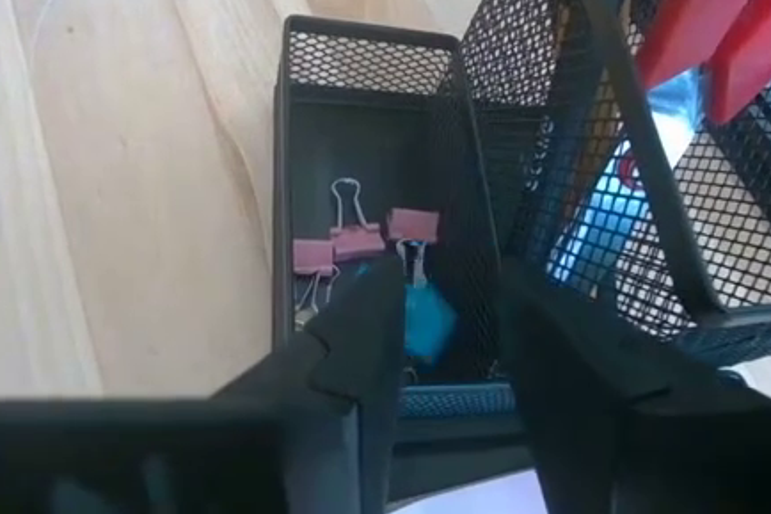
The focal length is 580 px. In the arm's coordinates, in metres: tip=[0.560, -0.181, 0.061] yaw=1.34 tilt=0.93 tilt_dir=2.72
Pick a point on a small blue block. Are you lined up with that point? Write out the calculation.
Small blue block: pixel (423, 319)
Where the gripper would land, going straight down: (378, 379)
Gap right in the picture: about 0.012 m
Gap up in the picture: about 0.017 m
Picture right, in the arm's axes = (cos(yaw), sin(yaw)) = (cos(1.34), sin(1.34)) = (0.229, 0.973)
Picture up, in the arm's axes = (-sin(yaw), cos(yaw)) = (-0.973, 0.229)
Move = gap right * picture right + gap up * picture up = 0.012 * (0.229, 0.973) + 0.017 * (-0.973, 0.229) = (-0.014, 0.016) m
New position = tip + move = (0.560, -0.181) + (-0.014, 0.016) = (0.546, -0.165) m
Length of the move = sqrt((-0.014)^2 + 0.016^2) = 0.021 m
Lined up (within 0.02 m)? 0.021 >= 0.02, so no
